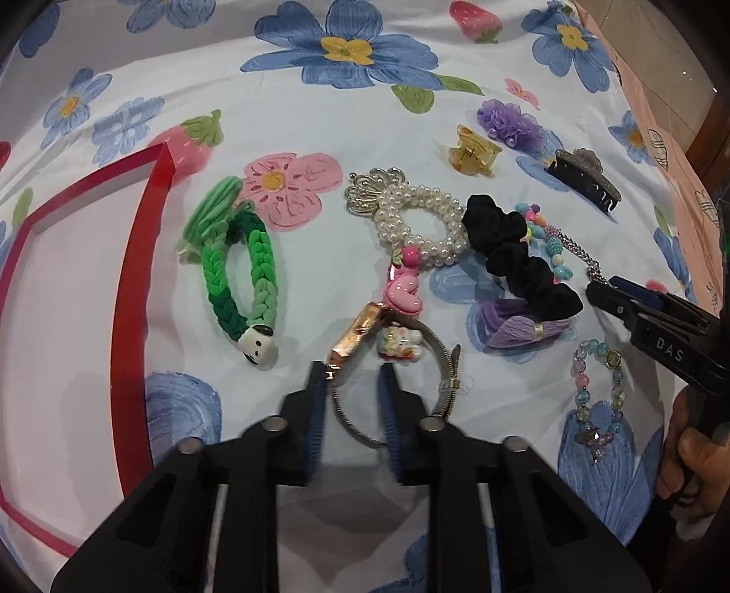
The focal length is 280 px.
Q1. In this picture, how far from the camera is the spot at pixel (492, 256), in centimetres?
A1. 13.1 centimetres

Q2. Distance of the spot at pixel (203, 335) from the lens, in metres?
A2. 0.127 metres

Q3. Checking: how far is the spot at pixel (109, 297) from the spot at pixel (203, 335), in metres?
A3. 0.084 metres

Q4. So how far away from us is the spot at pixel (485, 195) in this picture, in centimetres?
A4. 14.7 centimetres

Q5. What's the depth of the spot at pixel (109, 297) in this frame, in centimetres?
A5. 13.1 centimetres

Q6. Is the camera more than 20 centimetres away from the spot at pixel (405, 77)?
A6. Yes

